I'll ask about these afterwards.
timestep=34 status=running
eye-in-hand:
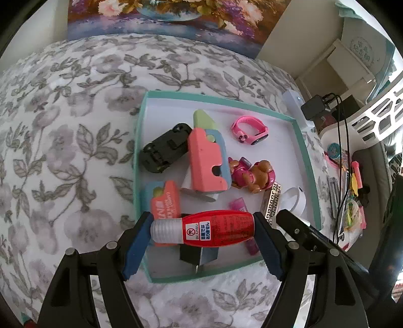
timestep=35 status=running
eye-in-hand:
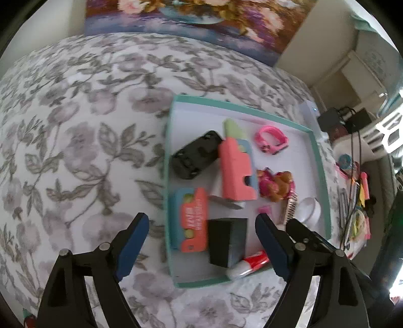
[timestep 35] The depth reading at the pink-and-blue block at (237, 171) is 0.156 m.
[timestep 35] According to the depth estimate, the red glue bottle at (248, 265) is 0.139 m from the camera.
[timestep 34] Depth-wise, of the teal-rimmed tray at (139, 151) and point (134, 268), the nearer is point (134, 268).
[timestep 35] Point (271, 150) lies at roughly 0.228 m from the camera.
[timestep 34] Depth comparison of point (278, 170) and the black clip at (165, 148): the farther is point (278, 170).
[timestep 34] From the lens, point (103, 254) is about 0.055 m away.
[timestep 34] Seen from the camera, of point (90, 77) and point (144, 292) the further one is point (90, 77).
